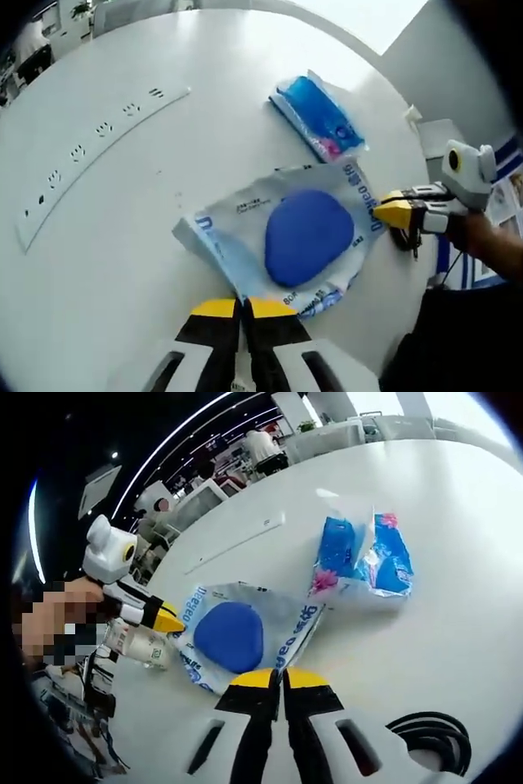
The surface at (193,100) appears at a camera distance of 0.208 m.
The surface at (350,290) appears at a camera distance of 0.174 m.
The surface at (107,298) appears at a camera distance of 0.107 m.
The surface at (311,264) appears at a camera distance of 0.151 m.
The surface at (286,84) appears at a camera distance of 0.268 m.
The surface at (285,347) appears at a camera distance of 0.049 m.
